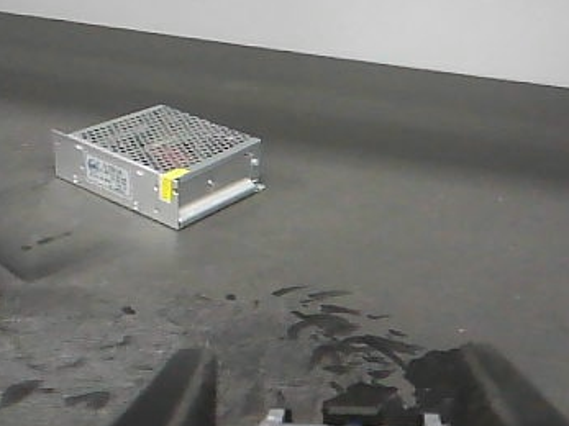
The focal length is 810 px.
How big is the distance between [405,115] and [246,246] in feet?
1.053

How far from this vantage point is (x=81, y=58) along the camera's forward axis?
0.915 m

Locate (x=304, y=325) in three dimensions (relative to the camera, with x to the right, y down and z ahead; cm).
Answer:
(1.2, 6.6, 47.9)

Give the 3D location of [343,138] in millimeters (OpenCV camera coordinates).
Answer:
(55, -69, 747)

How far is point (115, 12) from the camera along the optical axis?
1034 mm

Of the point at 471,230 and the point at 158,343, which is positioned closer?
the point at 158,343

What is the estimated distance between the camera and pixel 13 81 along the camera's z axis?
83.6cm

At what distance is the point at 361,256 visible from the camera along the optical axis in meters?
0.555

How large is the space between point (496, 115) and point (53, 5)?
0.580m

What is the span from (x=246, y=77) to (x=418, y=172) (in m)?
0.279

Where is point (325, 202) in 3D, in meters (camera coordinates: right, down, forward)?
(0.032, -0.008, 0.627)

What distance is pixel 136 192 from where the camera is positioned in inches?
23.05

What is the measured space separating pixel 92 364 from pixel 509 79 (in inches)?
26.39

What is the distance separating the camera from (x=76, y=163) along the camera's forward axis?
61.8 cm

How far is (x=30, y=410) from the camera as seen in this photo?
0.405 meters

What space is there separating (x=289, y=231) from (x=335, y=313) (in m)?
0.105

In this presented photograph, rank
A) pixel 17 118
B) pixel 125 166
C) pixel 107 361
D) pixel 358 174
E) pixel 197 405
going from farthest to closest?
pixel 17 118
pixel 358 174
pixel 125 166
pixel 107 361
pixel 197 405

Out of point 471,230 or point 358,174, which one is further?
point 358,174

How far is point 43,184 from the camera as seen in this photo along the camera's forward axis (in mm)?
629

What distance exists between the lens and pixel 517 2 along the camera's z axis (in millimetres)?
906

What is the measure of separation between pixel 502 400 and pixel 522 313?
422mm

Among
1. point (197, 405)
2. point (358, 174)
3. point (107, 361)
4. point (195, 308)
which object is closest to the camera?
point (197, 405)

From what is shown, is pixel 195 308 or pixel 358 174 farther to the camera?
pixel 358 174
